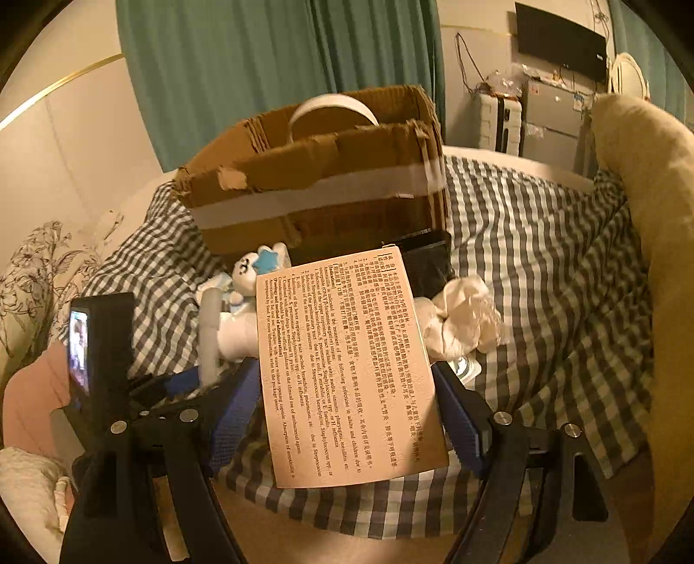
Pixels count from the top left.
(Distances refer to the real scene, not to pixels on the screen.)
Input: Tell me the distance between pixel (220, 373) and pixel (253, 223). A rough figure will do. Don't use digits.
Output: fifteen centimetres
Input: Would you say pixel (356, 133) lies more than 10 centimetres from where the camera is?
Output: yes
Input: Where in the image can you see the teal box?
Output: no teal box visible
